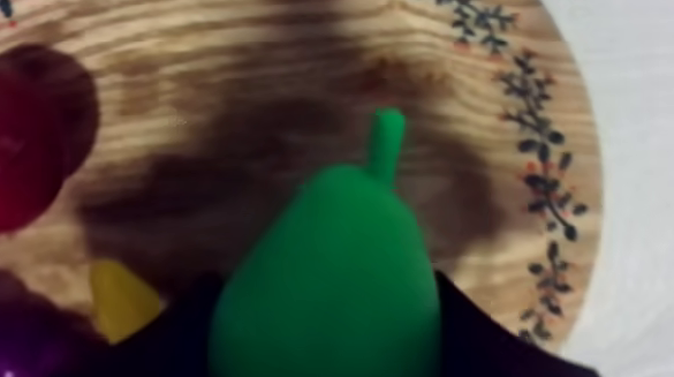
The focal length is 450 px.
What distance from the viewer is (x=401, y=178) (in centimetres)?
15.1

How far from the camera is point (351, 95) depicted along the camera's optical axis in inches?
5.42

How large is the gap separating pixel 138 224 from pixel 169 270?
0.02 meters

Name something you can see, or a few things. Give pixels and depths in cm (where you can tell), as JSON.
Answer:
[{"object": "green pear", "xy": [330, 292]}, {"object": "round wooden board", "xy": [282, 38], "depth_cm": 12.8}]

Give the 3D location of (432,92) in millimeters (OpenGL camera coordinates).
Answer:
(30, 30, -138)

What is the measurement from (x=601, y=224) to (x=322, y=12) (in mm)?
134

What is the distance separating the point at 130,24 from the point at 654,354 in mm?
326

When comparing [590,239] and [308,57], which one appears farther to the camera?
[590,239]

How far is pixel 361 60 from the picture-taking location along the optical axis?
133 mm

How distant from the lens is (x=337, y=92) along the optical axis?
13.7cm

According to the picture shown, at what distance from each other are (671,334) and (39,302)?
0.34 metres

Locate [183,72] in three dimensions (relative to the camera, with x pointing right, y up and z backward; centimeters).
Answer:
(-4.7, 3.6, -13.0)

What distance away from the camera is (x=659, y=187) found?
0.17 m

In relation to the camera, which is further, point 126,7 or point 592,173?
point 592,173

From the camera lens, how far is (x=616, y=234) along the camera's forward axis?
0.18 m

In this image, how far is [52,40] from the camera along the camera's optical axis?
11.5 centimetres

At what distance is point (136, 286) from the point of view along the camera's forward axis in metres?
0.13

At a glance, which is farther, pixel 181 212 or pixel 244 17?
pixel 181 212
